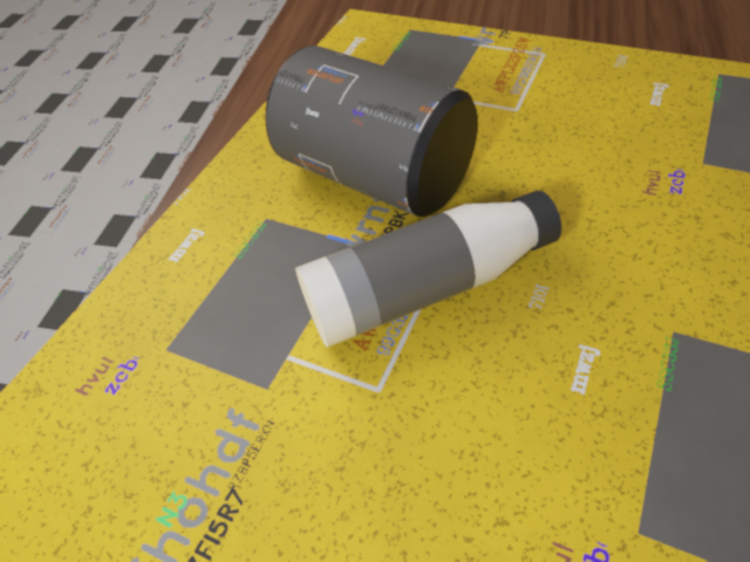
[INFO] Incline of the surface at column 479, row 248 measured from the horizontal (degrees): 47
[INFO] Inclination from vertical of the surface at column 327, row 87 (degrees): 65
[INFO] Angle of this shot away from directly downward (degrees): 39
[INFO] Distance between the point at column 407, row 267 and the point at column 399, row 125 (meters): 0.078
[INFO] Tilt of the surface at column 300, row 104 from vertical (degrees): 43
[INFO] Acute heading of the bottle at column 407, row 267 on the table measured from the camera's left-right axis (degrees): 23
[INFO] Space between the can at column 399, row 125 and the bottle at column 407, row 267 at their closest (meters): 0.014
